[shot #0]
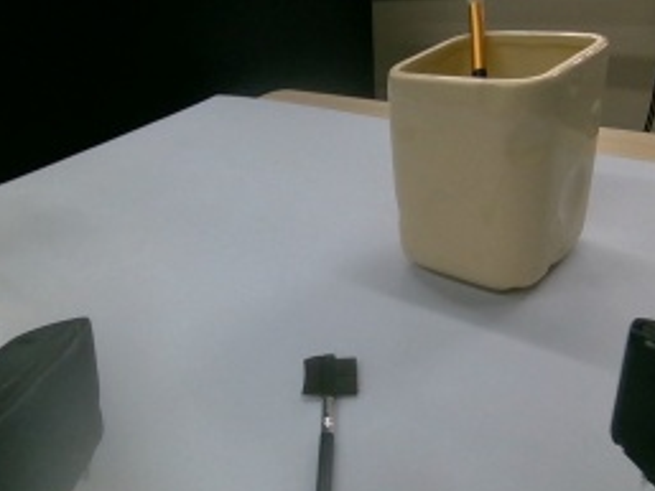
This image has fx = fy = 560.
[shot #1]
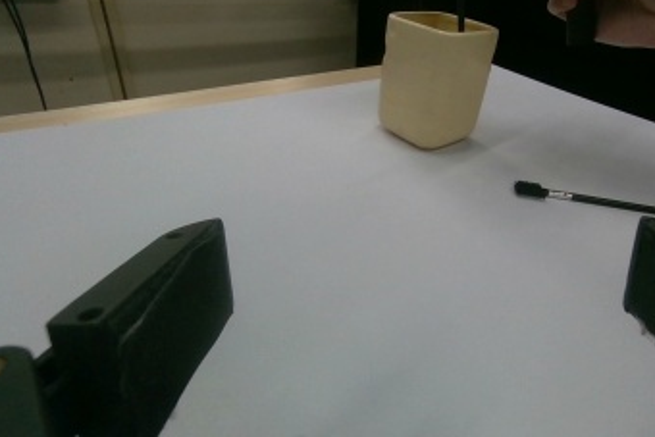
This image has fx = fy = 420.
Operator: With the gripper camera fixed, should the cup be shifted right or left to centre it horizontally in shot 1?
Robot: left
